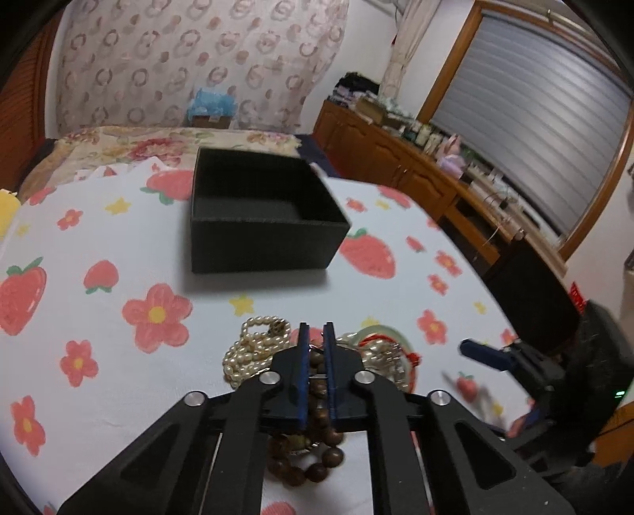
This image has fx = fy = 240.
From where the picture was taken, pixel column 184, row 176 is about 10.3 inches away.
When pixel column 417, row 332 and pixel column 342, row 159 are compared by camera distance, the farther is pixel column 342, row 159.
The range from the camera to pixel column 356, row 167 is 67.5 inches.
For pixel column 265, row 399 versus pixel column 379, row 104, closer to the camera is pixel column 265, row 399.
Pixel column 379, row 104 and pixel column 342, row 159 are 22.5 inches apart.
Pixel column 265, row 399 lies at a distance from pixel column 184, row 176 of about 11.5 inches.
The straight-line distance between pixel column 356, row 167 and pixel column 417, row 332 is 67.5 inches.
